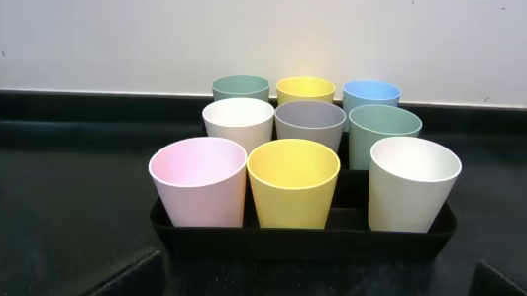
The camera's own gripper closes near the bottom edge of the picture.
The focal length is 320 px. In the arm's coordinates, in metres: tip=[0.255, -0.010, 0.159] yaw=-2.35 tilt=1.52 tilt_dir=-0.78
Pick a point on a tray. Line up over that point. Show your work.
Tray: at (303, 242)
Spot straight below the gripper: below the image
Gap right in the image ≈ -0.003 m
Gap up in the image ≈ 0.135 m
Image right, in the arm's axes = (cos(yaw), sin(yaw)) = (cos(-2.35), sin(-2.35)) = (-0.703, -0.711)
Image up, in the arm's axes = (-sin(yaw), cos(yaw)) = (0.711, -0.703)
Move = gap right × image right + gap up × image up = -0.003 × (-0.703, -0.711) + 0.135 × (0.711, -0.703) = (0.098, -0.093) m
New position = tip + move = (0.255, -0.010) + (0.098, -0.093) = (0.353, -0.103) m
Length of the move = √(0.098² + (-0.093)²) = 0.135 m
Lined up before the move (within 0.02 m)? 0.135 ≥ 0.02, so no
